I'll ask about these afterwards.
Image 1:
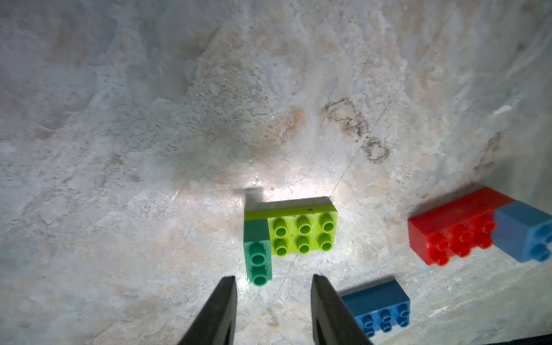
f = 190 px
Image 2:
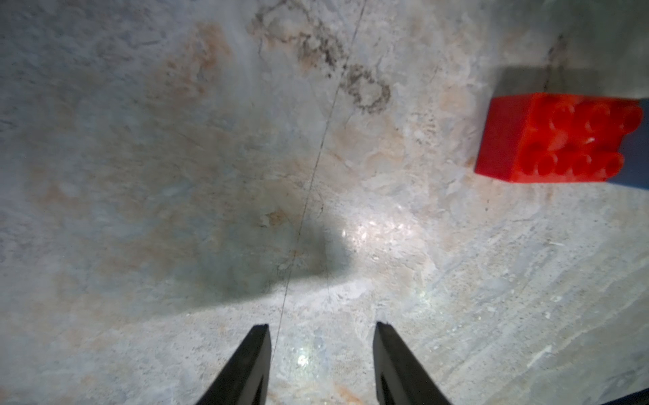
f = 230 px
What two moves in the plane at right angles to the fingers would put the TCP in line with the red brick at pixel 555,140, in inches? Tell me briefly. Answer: You'd go 3.7 inches to the right and 2.7 inches up.
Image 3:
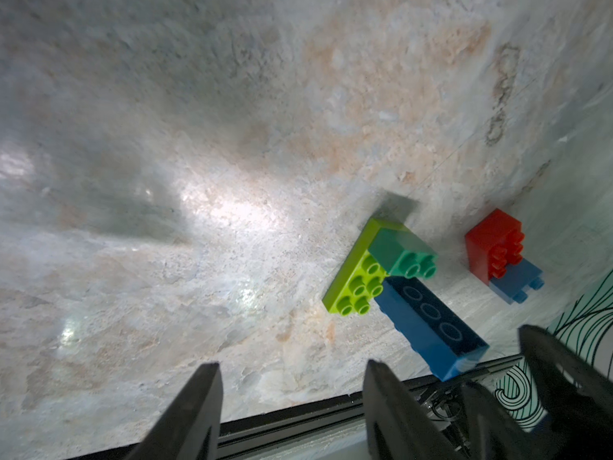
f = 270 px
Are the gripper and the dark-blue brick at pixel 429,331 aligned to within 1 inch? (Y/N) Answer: N
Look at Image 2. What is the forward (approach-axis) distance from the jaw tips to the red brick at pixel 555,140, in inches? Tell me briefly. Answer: 1.2 inches more.
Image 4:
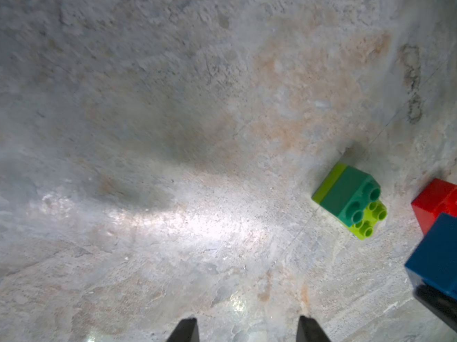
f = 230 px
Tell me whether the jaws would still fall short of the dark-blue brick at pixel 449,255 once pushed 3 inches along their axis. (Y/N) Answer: N
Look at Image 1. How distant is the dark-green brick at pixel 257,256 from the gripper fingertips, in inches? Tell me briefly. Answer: About 0.8 inches from the dark-green brick at pixel 257,256.
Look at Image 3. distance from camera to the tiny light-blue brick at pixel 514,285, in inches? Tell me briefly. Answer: Approximately 8.5 inches.
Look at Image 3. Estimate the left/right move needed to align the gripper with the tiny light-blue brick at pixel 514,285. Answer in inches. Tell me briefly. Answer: It's 7.0 inches to the right.
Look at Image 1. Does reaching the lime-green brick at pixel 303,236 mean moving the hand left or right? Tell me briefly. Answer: My answer: right.
